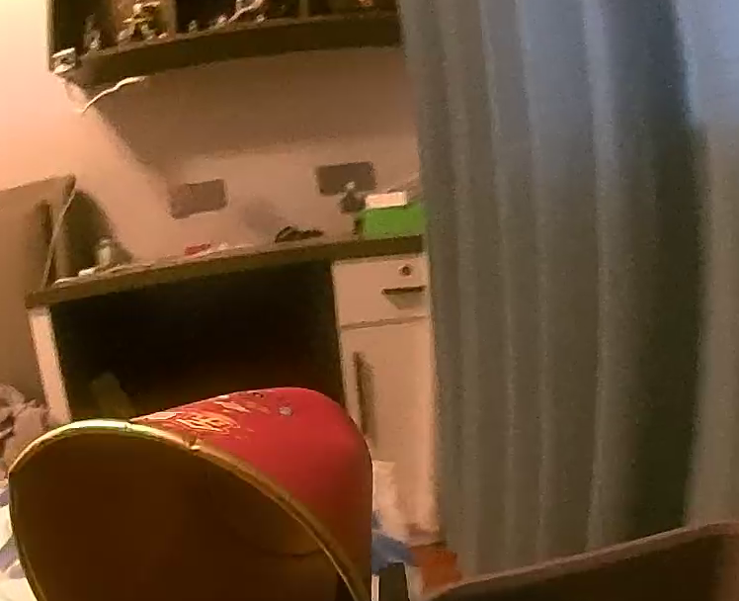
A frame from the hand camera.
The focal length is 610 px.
depth of the red paper cup located at (x=213, y=544): 0.15 m
closest between pixel (x=472, y=350) and pixel (x=382, y=22): pixel (x=472, y=350)
